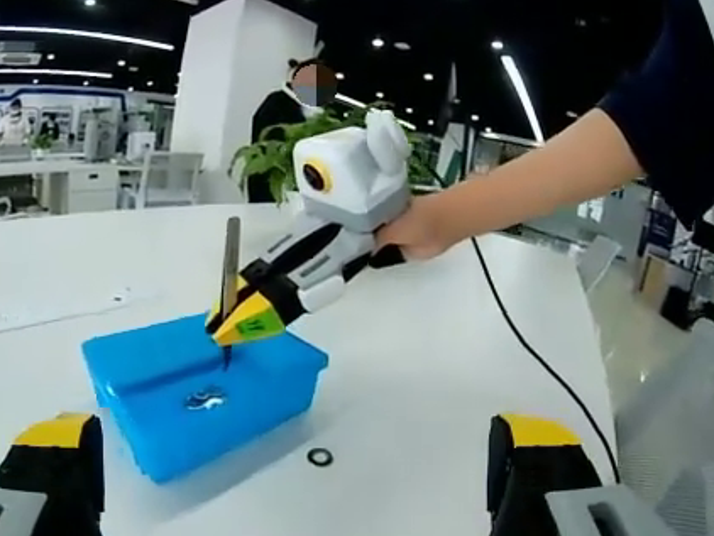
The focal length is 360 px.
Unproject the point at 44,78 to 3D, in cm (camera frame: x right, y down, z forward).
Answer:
(-472.3, -304.0, 336.4)

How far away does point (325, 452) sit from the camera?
24.4 centimetres

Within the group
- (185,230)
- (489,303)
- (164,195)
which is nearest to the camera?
(489,303)

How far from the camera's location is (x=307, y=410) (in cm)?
28.9

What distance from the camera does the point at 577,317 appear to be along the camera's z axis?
0.662m

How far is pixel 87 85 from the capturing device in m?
3.983

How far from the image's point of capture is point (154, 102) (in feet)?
15.522

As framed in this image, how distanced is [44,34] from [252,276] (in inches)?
222.46

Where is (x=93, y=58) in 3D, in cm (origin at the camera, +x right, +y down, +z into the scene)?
(-386.3, -327.9, 364.4)

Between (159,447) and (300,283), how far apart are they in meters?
0.141

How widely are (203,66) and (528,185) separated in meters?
3.610

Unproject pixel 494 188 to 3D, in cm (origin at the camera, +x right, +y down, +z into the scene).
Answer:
(11.4, -6.3, 27.2)

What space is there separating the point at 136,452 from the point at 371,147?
9.87 inches

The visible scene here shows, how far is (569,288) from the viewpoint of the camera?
90.0 cm

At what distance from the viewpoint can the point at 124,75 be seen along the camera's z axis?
4.224 metres

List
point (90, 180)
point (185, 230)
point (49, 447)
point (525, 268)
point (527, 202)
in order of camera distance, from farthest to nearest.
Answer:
1. point (90, 180)
2. point (525, 268)
3. point (185, 230)
4. point (527, 202)
5. point (49, 447)

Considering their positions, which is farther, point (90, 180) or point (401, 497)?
point (90, 180)

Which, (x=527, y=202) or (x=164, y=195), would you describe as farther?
(x=164, y=195)

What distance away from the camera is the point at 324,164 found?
237mm

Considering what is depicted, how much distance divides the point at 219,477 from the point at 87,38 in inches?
219.73

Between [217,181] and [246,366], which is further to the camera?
[217,181]

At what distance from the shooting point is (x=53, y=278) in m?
0.383

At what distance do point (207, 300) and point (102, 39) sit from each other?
5295 millimetres
